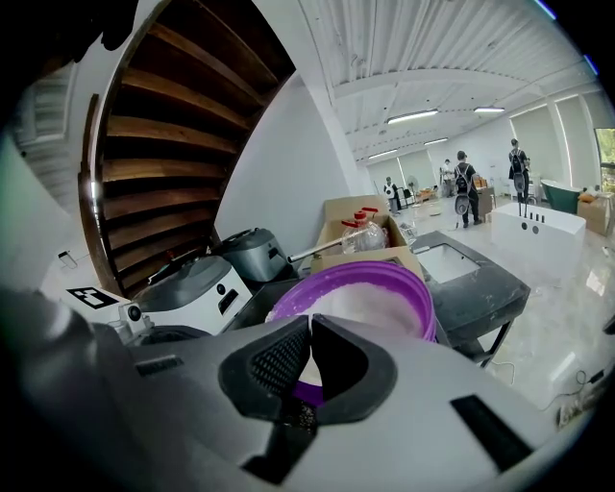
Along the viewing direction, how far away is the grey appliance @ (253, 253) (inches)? Roughly 42.4 in
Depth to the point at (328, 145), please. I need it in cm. Roughly 120.6 cm
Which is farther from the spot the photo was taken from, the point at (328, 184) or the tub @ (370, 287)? The point at (328, 184)
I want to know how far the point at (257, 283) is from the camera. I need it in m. Roughly 1.080 m
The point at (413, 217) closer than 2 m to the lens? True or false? False
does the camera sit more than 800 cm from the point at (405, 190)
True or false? False
